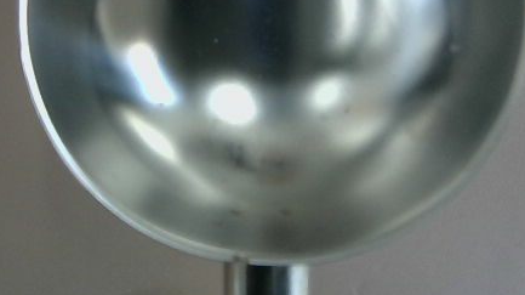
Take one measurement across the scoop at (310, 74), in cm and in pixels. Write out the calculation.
Physical size ≈ 14.3 cm
Edges: (26, 74), (518, 74)
Apparent size = 518 - 26 = 492 px
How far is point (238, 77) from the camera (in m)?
0.143
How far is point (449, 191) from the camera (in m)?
0.146
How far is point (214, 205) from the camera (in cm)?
12.9
